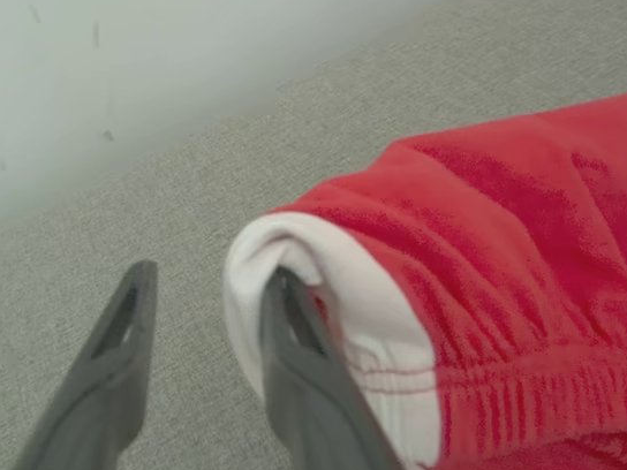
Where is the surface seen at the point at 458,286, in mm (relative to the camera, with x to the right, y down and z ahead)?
(24, 9, 106)

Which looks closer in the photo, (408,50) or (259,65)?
(408,50)

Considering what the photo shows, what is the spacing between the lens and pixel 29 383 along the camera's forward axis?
0.234m

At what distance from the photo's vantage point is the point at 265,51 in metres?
0.486

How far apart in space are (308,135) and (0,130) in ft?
0.811

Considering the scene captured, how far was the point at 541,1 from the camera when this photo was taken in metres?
0.373

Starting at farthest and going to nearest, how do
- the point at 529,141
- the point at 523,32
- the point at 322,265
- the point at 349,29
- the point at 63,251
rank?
1. the point at 349,29
2. the point at 523,32
3. the point at 63,251
4. the point at 529,141
5. the point at 322,265

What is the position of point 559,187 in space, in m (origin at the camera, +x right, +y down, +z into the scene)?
(0.051, -0.010, 0.132)

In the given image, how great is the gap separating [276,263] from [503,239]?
0.152ft

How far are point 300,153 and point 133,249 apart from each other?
10.4cm

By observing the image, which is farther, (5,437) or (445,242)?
(5,437)

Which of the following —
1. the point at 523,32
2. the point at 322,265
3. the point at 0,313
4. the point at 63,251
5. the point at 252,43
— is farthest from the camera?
the point at 252,43

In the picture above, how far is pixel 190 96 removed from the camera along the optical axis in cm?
47.3

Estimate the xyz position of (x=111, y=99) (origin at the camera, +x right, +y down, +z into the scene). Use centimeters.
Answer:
(-16.3, -11.0, 43.2)

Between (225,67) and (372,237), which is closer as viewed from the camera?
(372,237)

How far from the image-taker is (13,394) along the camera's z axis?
9.11 inches

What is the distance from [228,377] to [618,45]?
27.6 centimetres

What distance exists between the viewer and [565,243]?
0.131 meters

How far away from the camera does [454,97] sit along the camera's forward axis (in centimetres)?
32.3

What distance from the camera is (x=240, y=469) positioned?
20.6 cm

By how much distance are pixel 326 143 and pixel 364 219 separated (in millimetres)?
216

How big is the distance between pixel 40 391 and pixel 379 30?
1.466 feet

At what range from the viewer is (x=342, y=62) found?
365 mm
